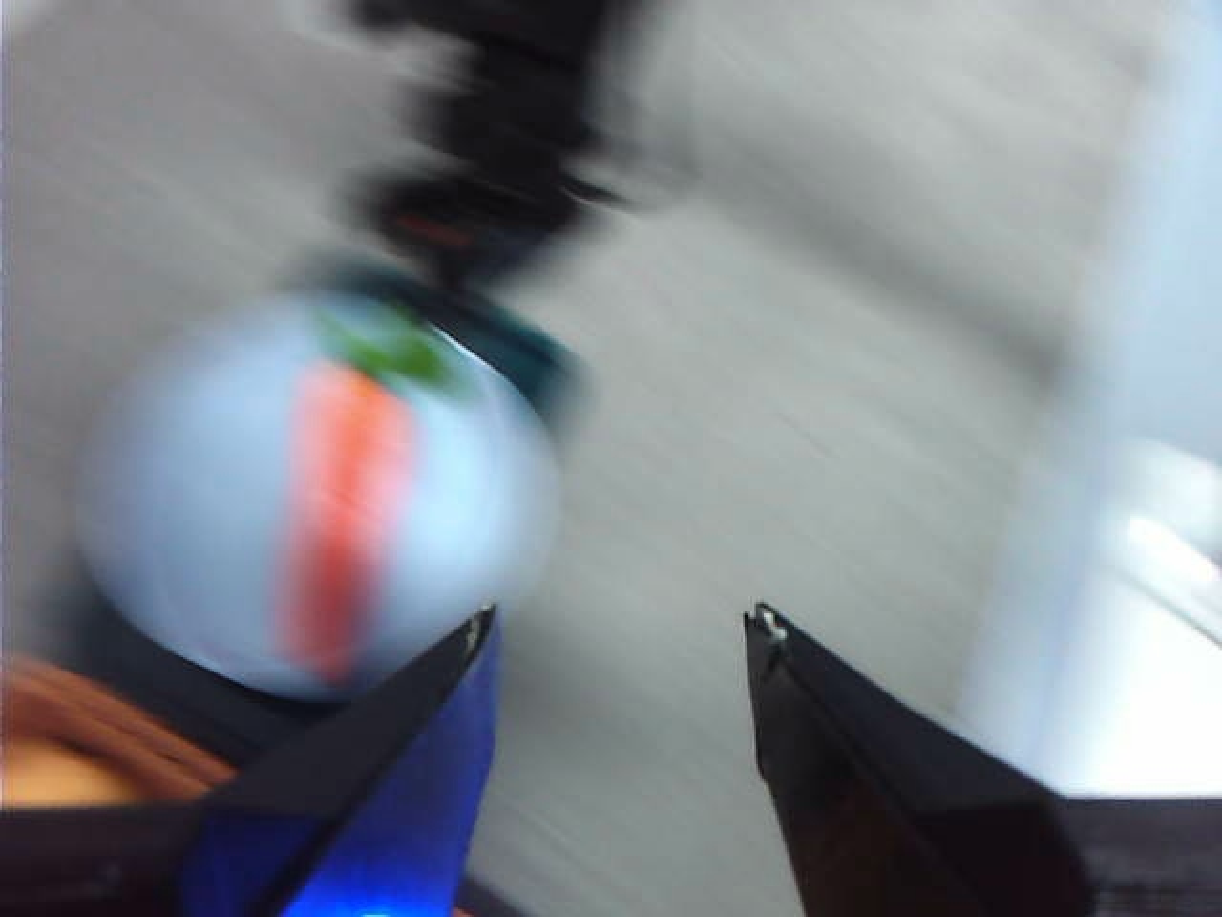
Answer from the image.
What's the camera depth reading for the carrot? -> 46.7 centimetres
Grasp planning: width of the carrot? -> 5.2 centimetres
